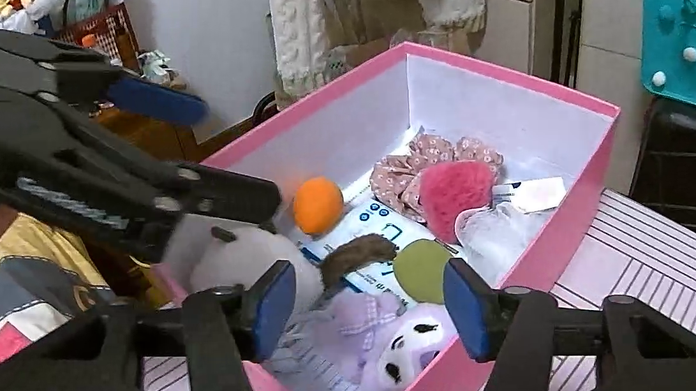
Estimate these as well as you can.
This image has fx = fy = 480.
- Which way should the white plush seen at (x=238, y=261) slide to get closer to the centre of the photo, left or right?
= right
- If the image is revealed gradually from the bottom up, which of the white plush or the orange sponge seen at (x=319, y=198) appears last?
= the orange sponge
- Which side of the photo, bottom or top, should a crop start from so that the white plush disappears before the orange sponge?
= bottom
